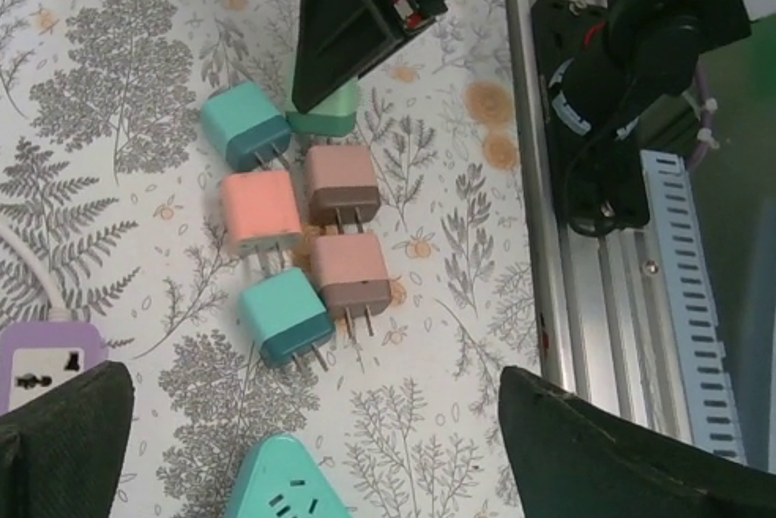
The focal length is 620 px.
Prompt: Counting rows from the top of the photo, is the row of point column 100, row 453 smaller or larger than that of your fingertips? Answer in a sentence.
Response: The row number is larger for point column 100, row 453.

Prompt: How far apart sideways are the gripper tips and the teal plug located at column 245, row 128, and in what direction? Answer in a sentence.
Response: The left-right offset of the teal plug located at column 245, row 128 with respect to the end effector is 42 millimeters left.

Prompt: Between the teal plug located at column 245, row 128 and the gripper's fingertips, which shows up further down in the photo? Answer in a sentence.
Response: The gripper's fingertips are further down in the photo.

